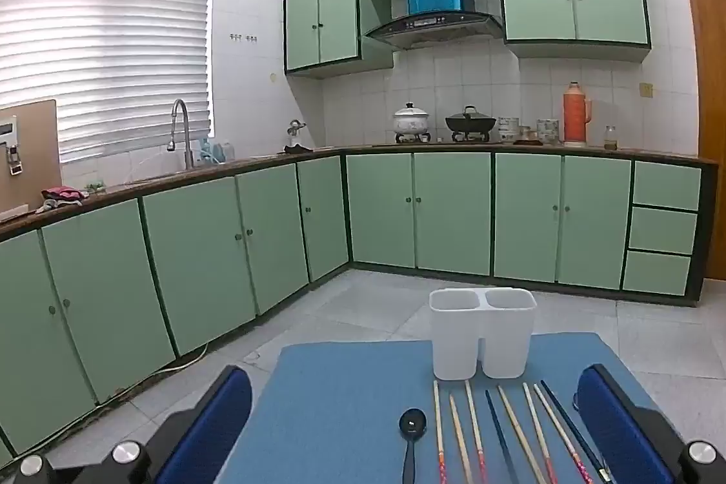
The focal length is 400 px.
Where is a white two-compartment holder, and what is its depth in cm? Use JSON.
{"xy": [490, 322], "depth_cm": 53.9}
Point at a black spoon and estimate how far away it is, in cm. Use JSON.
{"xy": [414, 422], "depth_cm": 47.0}
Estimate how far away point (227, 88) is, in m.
2.04
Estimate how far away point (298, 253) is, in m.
2.07
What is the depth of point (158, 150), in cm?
169.1
